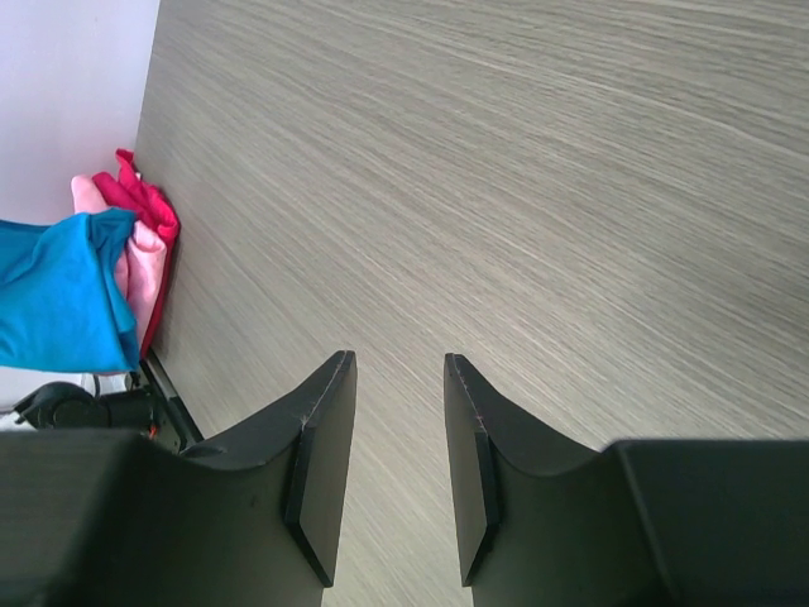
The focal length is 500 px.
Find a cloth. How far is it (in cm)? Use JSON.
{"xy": [66, 315], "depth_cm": 60.2}
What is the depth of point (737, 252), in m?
0.22
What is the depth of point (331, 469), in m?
0.10
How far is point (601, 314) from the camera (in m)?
0.27
